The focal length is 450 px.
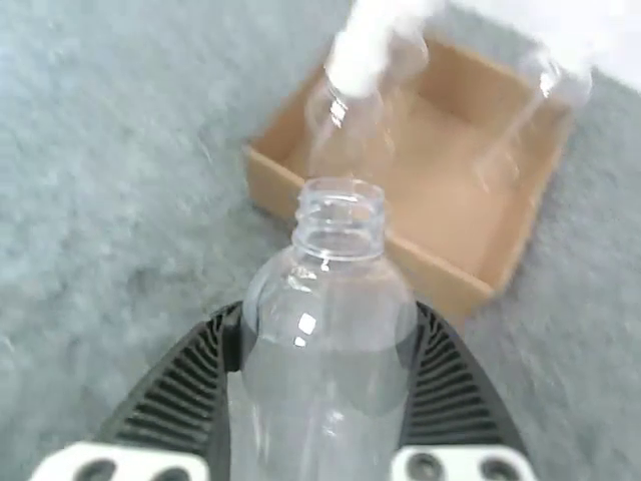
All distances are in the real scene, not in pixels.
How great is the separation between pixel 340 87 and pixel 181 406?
0.172m

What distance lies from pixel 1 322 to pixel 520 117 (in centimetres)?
35.7

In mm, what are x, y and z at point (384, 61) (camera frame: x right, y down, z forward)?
(24, -81, 205)

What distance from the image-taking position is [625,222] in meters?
0.328

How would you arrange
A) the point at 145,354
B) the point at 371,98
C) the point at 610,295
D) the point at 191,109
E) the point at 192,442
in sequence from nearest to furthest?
the point at 192,442 → the point at 371,98 → the point at 145,354 → the point at 610,295 → the point at 191,109

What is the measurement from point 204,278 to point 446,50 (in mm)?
222

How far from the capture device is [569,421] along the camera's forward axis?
0.255 metres

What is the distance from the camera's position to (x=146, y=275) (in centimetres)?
27.7

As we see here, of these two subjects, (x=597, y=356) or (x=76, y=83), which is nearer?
(x=597, y=356)

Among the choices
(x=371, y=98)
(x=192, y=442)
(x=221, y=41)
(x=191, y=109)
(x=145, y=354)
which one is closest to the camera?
(x=192, y=442)

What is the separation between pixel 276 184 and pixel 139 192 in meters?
0.110

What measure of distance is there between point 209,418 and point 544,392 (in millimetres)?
235

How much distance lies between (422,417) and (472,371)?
0.019 m

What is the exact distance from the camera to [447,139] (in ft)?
1.147

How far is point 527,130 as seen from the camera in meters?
0.330

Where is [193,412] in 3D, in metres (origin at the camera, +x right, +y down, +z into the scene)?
(-0.027, 0.033, 0.088)

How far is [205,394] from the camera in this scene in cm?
9.3

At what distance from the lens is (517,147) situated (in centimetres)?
34.5

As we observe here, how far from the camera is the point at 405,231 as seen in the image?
304 mm

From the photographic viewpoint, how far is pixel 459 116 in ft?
1.146

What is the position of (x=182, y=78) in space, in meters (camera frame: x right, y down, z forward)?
(-0.119, -0.131, 0.366)

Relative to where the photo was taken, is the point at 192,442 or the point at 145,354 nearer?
the point at 192,442

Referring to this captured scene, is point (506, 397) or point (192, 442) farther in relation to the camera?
point (506, 397)
